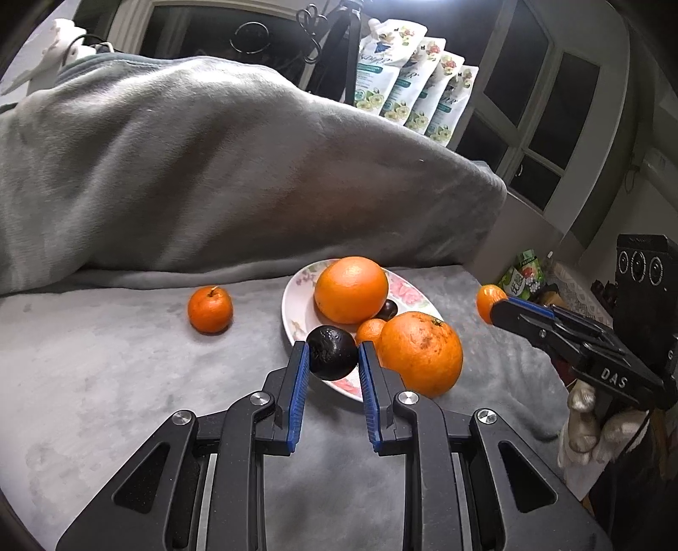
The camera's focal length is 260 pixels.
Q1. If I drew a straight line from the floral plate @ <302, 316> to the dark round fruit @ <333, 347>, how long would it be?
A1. 4.8 in

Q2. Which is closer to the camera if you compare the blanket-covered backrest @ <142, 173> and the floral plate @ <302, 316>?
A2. the blanket-covered backrest

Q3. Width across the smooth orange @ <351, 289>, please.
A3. 2.8 in

